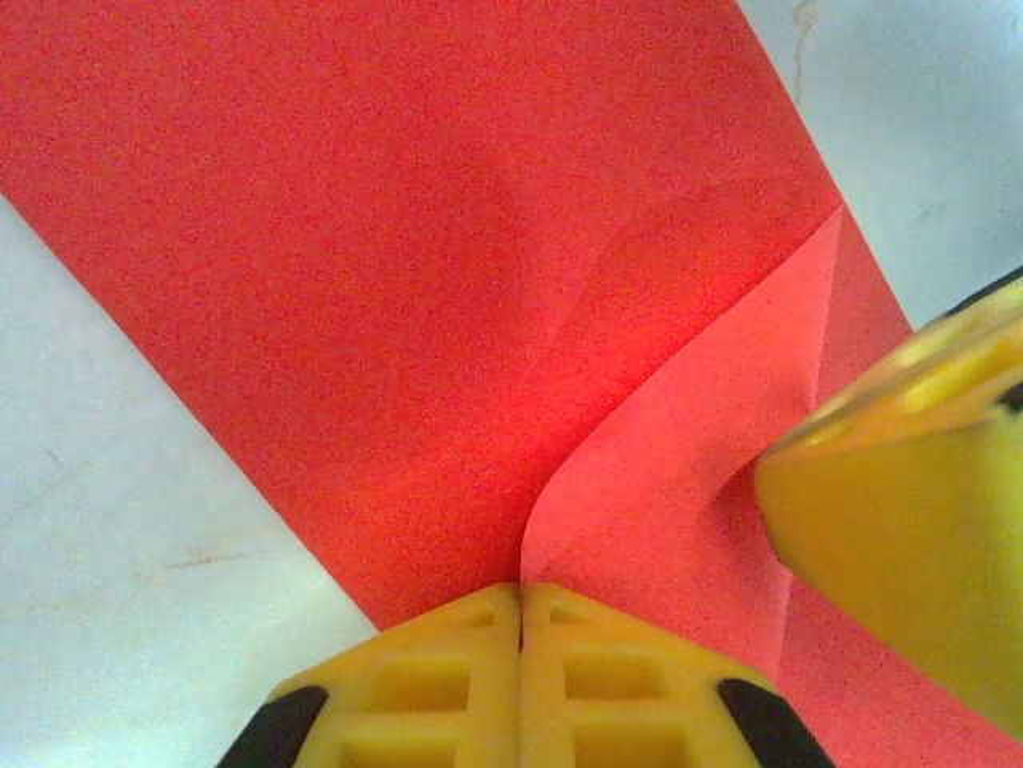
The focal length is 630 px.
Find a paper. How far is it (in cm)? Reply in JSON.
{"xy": [406, 239], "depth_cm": 8.7}
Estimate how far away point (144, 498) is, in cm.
8.2
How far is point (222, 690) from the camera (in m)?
0.087
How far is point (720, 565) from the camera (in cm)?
10.1
